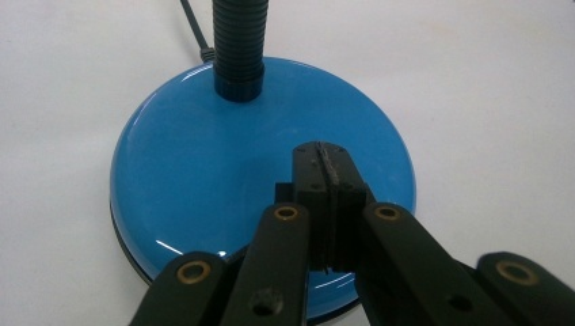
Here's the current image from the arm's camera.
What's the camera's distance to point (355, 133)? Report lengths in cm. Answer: About 14.1 cm.
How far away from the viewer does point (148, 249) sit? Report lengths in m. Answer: About 0.103 m.
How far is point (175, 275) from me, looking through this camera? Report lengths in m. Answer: Close to 0.057 m.
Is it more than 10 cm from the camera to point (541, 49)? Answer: yes
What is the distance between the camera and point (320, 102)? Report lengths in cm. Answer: Looks like 15.0 cm.
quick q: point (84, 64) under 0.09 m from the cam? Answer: no
